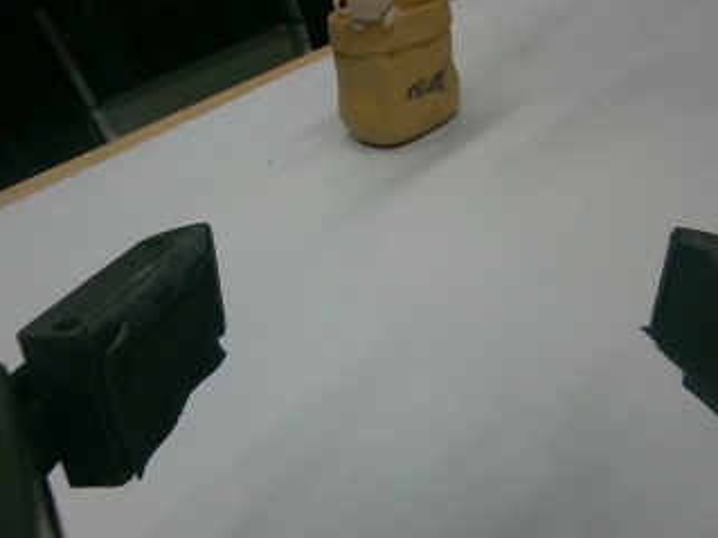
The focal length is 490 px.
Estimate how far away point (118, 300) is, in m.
0.07
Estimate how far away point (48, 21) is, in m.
1.30
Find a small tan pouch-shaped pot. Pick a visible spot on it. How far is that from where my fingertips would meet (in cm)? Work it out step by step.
Where the fingertips would meet: pixel (446, 276), depth ≈ 11.2 cm
Small tan pouch-shaped pot: pixel (397, 77), depth ≈ 29.5 cm
Ahead = object depth - fingertip depth = 29.5 - 11.2 = 18.3 cm
Right of the fingertips ≈ -1.3 cm
Down from the fingertips ≈ -11.7 cm
Distance = √(ahead² + right² + down²) = √(18.3² + (-1.3)² + (-11.7)²) = 21.8 cm
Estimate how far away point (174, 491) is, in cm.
16.3
